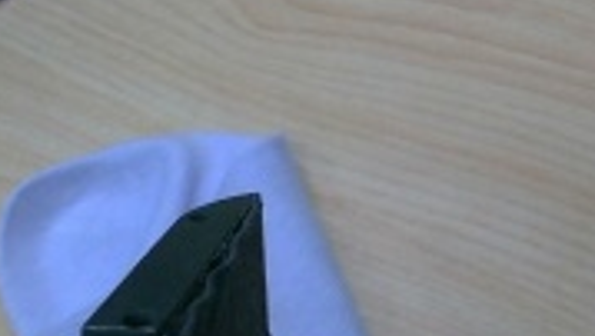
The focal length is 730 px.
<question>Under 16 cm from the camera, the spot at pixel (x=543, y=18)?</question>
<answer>No</answer>
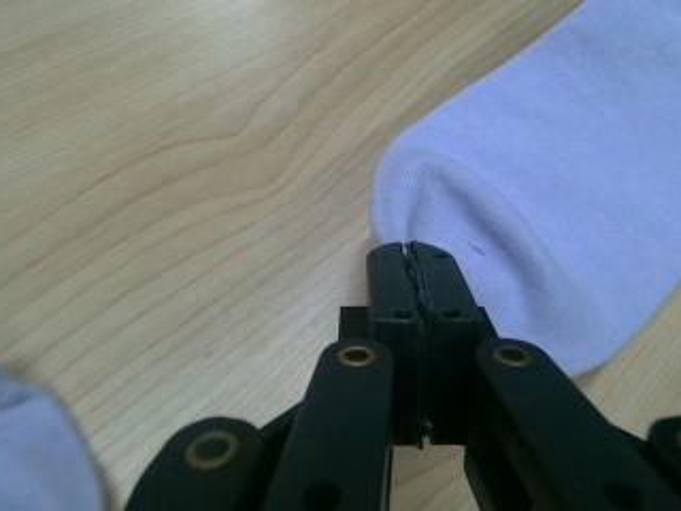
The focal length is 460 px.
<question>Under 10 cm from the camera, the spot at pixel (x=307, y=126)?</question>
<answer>No</answer>
